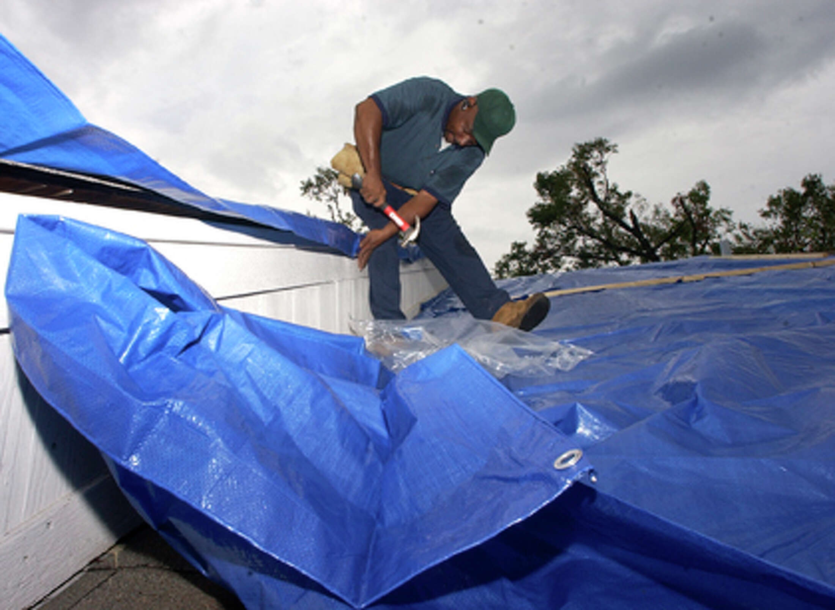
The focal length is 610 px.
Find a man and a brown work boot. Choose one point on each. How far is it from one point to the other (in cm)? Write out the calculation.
Man: at (431, 192), depth ≈ 245.8 cm
Brown work boot: at (523, 312), depth ≈ 251.6 cm
Gap in the image plane ≈ 61.6 cm
Depth gap = 251.6 − 245.8 = 5.8 cm
Distance = √(gap in the image plane² + depth gap²) = √(61.6² + 5.8²) = 61.9 cm
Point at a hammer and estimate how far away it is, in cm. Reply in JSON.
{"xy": [395, 217], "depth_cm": 243.4}
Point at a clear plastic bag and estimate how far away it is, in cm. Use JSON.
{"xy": [473, 340], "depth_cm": 197.5}
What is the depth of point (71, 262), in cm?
108.9
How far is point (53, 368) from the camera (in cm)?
101.1
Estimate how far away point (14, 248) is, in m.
1.073
